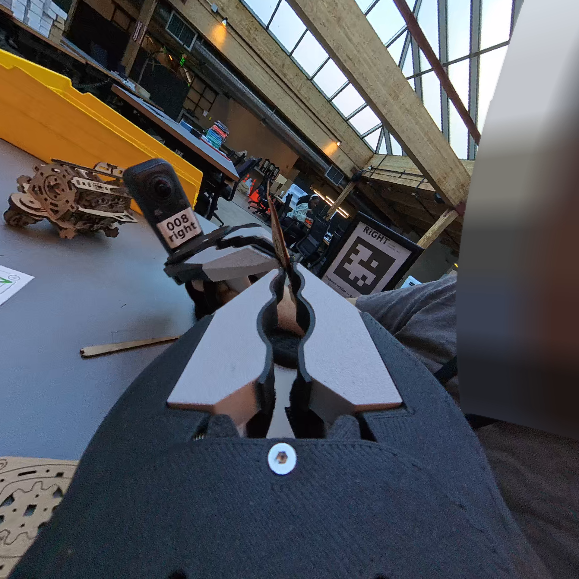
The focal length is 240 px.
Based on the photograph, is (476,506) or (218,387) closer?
(476,506)

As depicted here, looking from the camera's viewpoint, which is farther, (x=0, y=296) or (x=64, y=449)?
(x=0, y=296)

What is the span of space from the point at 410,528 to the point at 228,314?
7.7 cm

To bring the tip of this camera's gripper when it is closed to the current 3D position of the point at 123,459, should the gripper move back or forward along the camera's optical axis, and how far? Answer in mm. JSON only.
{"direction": "back", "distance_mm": 99}

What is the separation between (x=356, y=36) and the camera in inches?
132.49

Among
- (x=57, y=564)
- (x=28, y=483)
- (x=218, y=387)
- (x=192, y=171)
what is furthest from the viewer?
(x=192, y=171)

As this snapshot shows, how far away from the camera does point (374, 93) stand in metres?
3.75

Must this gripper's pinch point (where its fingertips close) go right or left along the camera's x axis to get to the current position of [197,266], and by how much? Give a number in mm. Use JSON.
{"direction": "left", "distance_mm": 68}

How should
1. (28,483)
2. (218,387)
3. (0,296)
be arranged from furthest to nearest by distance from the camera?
1. (0,296)
2. (28,483)
3. (218,387)

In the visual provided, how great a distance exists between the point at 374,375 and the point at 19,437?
0.19m

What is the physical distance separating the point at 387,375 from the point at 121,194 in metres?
0.35

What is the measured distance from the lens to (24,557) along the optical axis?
0.04 m

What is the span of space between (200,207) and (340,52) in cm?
338.8

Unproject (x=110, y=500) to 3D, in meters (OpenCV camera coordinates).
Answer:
(-0.033, 0.039, 0.045)

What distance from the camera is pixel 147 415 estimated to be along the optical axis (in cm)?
6.2

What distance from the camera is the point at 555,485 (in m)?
0.20

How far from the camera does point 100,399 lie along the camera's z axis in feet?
0.56

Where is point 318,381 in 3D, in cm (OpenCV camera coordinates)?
(0.8, 2.6, 7.0)

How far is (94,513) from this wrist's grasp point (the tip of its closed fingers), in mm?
127

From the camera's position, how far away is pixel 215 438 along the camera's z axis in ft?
0.18

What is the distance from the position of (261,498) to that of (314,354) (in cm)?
4.0

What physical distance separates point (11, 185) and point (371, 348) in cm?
43.1

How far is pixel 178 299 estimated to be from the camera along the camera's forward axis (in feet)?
1.03

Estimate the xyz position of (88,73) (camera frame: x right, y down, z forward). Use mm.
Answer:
(-2470, -2656, 2990)

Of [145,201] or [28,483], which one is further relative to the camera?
[145,201]

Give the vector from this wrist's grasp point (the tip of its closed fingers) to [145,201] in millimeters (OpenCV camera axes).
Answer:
(-132, -67, 71)

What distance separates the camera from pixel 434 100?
4.95 m
